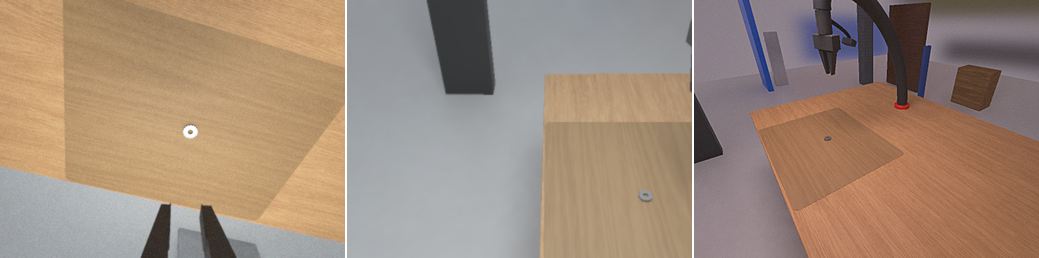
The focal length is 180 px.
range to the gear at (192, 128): 15.7 inches
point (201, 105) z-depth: 15.0 inches
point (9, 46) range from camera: 13.5 inches
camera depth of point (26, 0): 12.2 inches
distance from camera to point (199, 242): 60.9 inches
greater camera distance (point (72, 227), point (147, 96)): Point (72, 227)
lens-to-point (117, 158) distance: 17.9 inches
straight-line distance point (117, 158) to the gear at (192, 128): 7.9 inches
